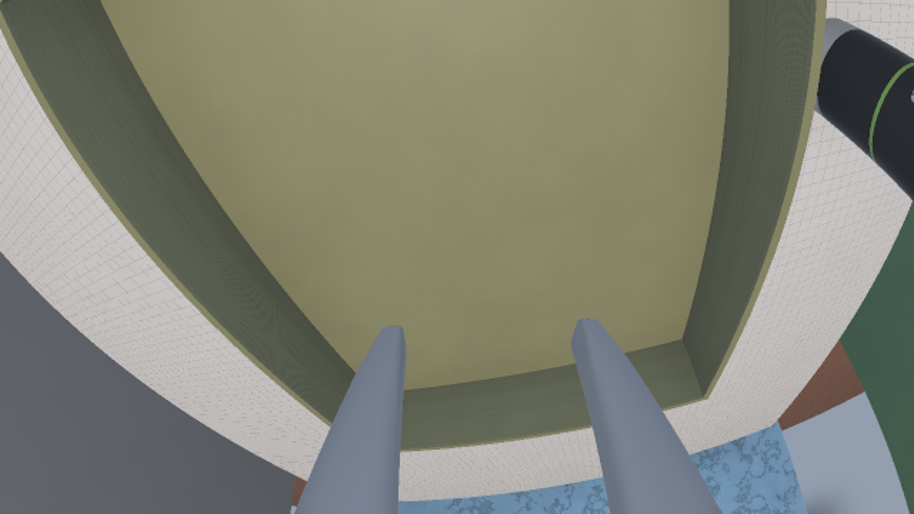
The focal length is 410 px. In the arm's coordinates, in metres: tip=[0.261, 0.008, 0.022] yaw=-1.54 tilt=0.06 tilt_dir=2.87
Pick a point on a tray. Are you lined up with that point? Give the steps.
Tray: at (444, 182)
Where the gripper would land: (477, 179)
Error right in the image ~ -0.013 m
Error up in the image ~ -0.001 m
Image right, in the arm's axes = (cos(yaw), sin(yaw)) = (cos(-1.54), sin(-1.54)) = (0.031, -1.000)
Image up, in the arm's axes = (-sin(yaw), cos(yaw)) = (1.000, 0.031)
Move = error right * image right + error up * image up = -0.013 * (0.031, -1.000) + (-0.001) * (1.000, 0.031) = (-0.001, 0.013) m
Target = tip + move = (0.261, 0.008) + (-0.001, 0.013) = (0.260, 0.021) m
Length of the move = sqrt((-0.001)**2 + 0.013**2) = 0.013 m
Lined up (within 0.02 m)? 0.013 < 0.02, so yes
